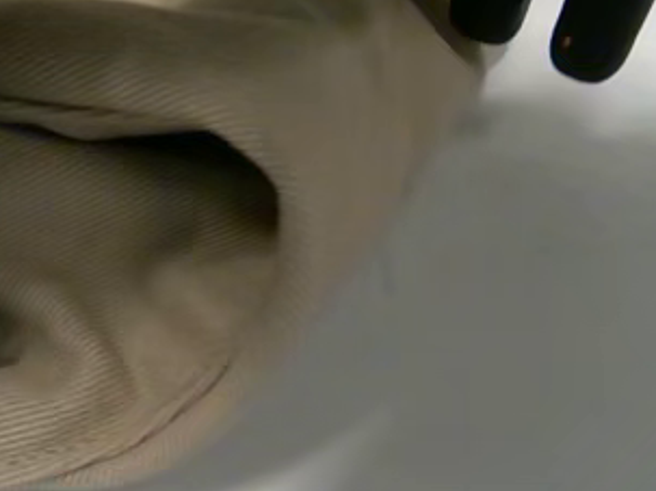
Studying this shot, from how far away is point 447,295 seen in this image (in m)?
0.129

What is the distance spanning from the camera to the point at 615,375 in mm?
114

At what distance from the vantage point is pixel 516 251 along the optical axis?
0.137m

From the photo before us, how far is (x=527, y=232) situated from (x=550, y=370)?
33 millimetres

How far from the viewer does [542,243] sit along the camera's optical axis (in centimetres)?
13.9

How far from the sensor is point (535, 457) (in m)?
0.103

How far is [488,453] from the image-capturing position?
0.105 m

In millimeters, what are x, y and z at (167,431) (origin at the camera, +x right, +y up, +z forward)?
(-18, -21, 95)

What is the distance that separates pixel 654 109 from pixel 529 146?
0.108 ft

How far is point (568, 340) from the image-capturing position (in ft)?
0.392

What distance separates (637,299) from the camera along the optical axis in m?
0.127

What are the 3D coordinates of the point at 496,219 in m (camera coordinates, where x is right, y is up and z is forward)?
(0.028, 0.004, 0.145)

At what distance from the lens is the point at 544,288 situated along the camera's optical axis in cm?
12.9

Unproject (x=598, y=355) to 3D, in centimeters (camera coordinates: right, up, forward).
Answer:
(3.6, -1.5, 11.7)
